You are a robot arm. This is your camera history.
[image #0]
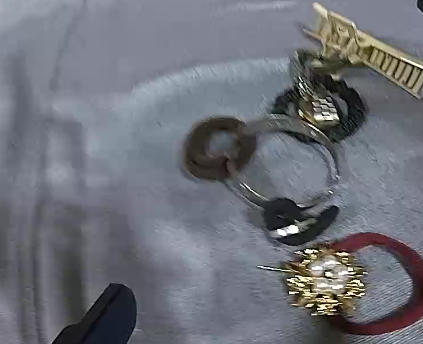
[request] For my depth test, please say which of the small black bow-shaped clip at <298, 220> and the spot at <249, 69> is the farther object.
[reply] The spot at <249, 69>.
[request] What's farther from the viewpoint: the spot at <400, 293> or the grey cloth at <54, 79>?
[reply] The grey cloth at <54, 79>.
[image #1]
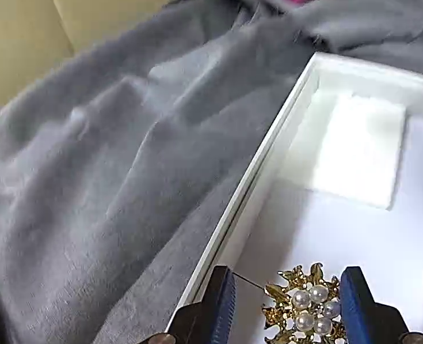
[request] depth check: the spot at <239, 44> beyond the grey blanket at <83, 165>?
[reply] Yep.
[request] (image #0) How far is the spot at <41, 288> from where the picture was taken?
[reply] About 15.7 centimetres.
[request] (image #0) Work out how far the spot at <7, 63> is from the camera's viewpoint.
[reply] About 31.6 centimetres.
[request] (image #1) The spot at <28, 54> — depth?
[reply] About 29.9 centimetres.
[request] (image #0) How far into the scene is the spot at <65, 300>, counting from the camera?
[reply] About 15.4 centimetres.
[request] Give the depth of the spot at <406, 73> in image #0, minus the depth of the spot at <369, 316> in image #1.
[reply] 14.9 centimetres.
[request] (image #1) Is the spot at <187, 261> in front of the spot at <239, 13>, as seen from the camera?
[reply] Yep.
